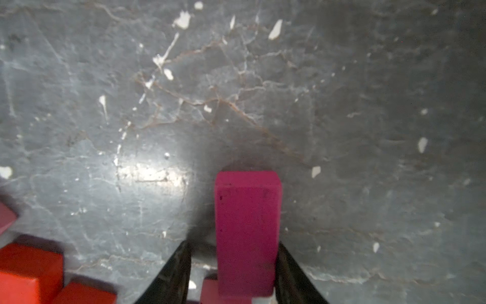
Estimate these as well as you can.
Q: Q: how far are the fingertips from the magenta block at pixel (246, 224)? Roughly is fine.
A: Estimated at 3 cm.
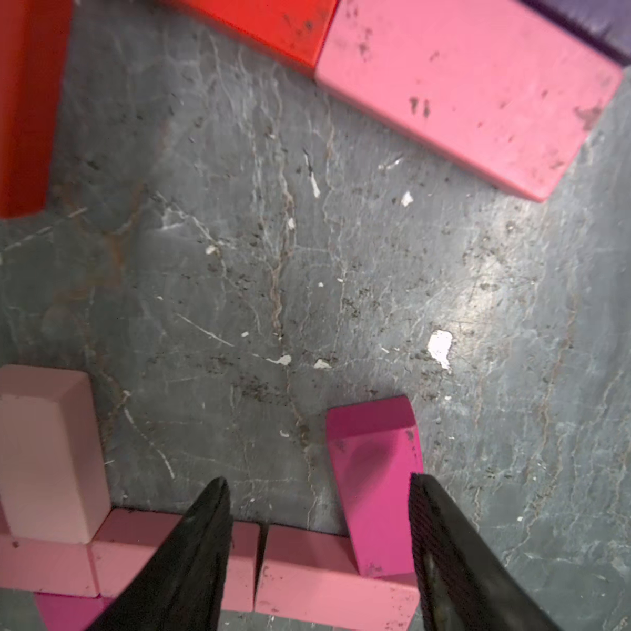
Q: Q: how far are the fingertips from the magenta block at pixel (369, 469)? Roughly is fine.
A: Estimated at 2 cm.
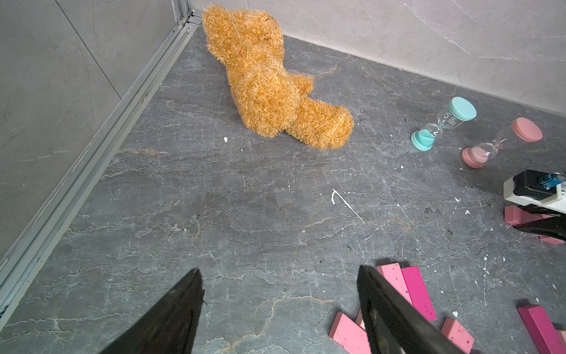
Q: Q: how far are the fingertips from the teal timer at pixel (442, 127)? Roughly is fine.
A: Estimated at 41 cm.
